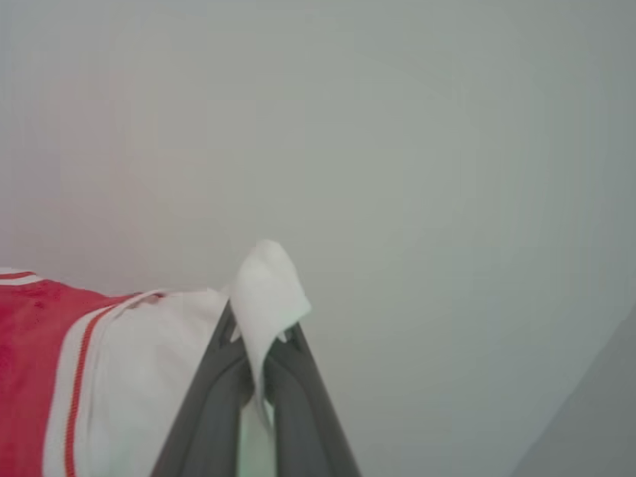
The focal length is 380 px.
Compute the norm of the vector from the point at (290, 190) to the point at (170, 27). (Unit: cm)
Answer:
10.1 centimetres
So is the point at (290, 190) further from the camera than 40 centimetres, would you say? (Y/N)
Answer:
N
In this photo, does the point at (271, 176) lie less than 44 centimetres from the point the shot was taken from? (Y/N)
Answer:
Y
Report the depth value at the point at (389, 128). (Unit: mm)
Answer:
193 millimetres
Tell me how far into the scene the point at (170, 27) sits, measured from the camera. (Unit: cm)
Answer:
17.2 centimetres
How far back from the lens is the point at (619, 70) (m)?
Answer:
0.233 metres
